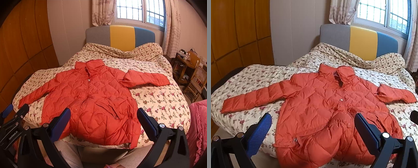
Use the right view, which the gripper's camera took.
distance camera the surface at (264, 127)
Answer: 0.090 m.
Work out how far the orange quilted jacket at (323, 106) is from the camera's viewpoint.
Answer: Somewhere near 0.401 m.
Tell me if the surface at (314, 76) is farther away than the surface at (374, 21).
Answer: no
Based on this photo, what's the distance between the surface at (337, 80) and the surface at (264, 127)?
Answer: It comes to 0.510 m.
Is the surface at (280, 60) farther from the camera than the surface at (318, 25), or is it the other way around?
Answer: I think the surface at (280, 60).
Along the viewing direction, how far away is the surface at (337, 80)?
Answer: 0.563 m, roughly.
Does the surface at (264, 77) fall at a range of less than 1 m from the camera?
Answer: yes
